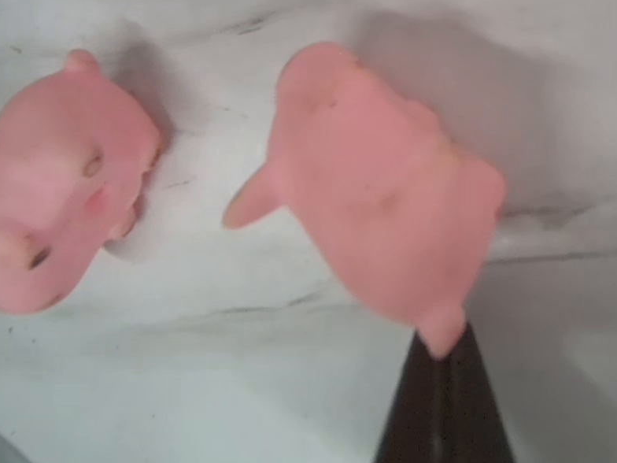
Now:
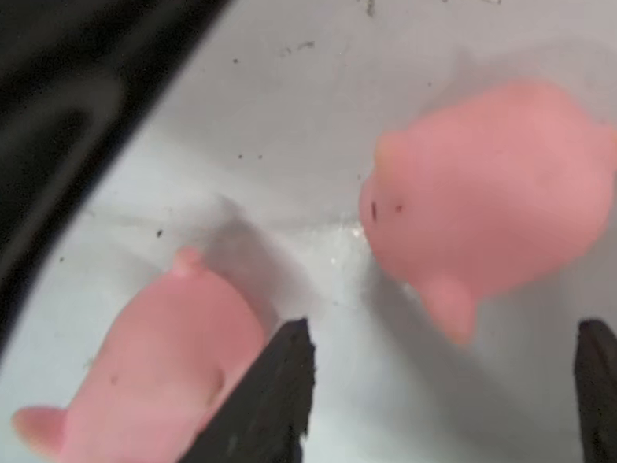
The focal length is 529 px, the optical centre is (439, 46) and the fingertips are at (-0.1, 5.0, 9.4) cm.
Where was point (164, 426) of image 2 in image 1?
[45, 197]
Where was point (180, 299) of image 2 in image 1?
[66, 87]
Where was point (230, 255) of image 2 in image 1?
[135, 74]
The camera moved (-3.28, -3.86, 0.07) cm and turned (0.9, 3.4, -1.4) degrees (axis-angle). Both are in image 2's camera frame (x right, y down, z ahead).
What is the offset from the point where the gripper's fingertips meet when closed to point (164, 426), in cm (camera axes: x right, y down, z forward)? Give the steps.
Same point in image 1: (45, 197)
Lens distortion: small
Corrected for the turn = (45, 197) rotated by (-0.9, -3.4, 1.4) degrees = (-12, 203)
Parallax in y = 203 − 426 = -223 px
Pixels from centre = 203 − 46 = 157 px
Depth = (focal length × move down − pixels from centre × move ahead) / parallax = (529 × (-3.86) − 157 × 0.07) / (-223) = (-2041.94 − 10.99) / (-223) = -2052.93 / (-223) = 9.2 cm
Right of the camera ≈ -4.8 cm
Down from the camera ≈ 6.2 cm
From the fingertips = (right, down, depth) − fingertips = (-4.8, 6.2, 9.2) − (-0.1, 5.0, 9.4) = (-4.7, 1.2, -0.2) cm
Between the fingers? maybe
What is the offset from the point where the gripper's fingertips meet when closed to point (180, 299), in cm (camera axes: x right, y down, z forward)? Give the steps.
Same point in image 1: (66, 87)
Lens distortion: small
Corrected for the turn = (66, 87) rotated by (-0.9, -3.4, 1.4) degrees = (15, 87)
Parallax in y = 87 − 299 = -212 px
Pixels from centre = 87 − 46 = 41 px
Depth = (focal length × move down − pixels from centre × move ahead) / parallax = (529 × (-3.86) − 41 × 0.07) / (-212) = (-2041.94 − 2.87) / (-212) = -2044.81 / (-212) = 9.6 cm
Right of the camera ≈ -4.7 cm
Down from the camera ≈ 4.3 cm
From the fingertips = (right, down, depth) − fingertips = (-4.7, 4.3, 9.6) − (-0.1, 5.0, 9.4) = (-4.6, -0.7, 0.2) cm
Between the fingers? maybe
